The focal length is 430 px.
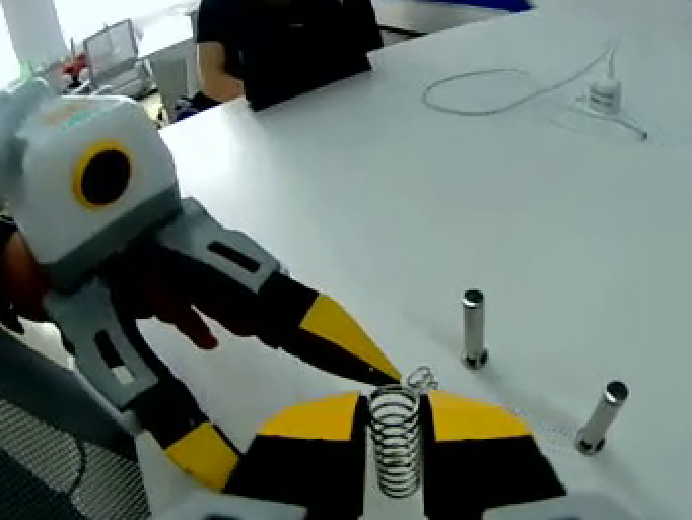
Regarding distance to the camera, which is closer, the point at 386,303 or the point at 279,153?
the point at 386,303

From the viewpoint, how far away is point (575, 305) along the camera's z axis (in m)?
0.26

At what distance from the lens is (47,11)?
292.1 cm

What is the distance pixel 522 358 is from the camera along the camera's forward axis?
0.792 feet

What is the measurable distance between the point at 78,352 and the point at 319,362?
99mm

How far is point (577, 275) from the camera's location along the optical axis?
0.28 m

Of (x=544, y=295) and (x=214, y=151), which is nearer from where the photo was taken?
(x=544, y=295)

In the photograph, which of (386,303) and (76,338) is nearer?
(76,338)

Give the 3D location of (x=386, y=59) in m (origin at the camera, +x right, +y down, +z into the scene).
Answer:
(0.073, -0.379, 0.748)

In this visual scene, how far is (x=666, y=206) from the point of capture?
0.30 metres

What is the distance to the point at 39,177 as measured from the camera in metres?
0.12

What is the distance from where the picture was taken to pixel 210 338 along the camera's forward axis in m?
0.22

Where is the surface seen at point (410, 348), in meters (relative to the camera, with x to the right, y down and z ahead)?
(0.040, 0.057, 0.269)

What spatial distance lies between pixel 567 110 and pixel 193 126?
1.942 feet

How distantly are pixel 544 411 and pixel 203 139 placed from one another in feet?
1.96

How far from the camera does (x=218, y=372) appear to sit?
286 mm

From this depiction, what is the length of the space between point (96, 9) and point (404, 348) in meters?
4.58
